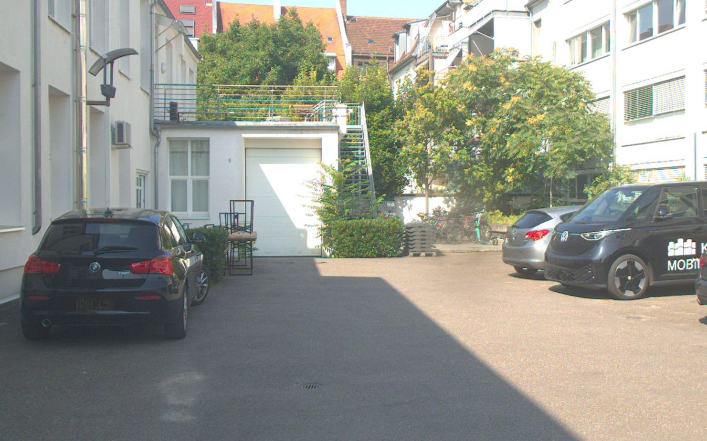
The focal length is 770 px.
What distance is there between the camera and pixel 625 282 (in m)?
12.7

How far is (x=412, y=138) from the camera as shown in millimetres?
30579

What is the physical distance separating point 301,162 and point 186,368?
17.7 m

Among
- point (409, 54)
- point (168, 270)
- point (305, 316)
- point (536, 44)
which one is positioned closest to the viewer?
point (168, 270)

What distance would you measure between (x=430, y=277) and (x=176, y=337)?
8.62 metres

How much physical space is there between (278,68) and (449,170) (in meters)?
22.8

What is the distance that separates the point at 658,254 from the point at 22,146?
10.5 metres

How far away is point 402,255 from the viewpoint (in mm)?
23641

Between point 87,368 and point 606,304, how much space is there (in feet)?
26.4

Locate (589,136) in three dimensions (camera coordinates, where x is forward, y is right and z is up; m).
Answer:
(28.46, 8.80, 2.98)

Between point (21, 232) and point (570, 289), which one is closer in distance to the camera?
point (21, 232)

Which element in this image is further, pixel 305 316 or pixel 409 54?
pixel 409 54

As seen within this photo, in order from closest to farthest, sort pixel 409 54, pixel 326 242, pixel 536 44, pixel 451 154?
pixel 326 242 → pixel 451 154 → pixel 536 44 → pixel 409 54

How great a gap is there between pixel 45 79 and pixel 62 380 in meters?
7.20

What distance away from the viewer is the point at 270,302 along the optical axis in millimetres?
12233

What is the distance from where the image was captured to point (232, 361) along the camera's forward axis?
7.87 metres

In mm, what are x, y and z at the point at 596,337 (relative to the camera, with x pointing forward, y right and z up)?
(9140, 2905, -1338)

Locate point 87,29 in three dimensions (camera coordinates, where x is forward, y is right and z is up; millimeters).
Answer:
(16285, -5584, 3817)

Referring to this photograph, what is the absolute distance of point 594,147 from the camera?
28.5 meters

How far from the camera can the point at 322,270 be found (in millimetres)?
18386

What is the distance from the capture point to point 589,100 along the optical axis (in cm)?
3116

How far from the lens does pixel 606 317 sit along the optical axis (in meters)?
10.9

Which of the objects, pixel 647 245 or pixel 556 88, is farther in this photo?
pixel 556 88
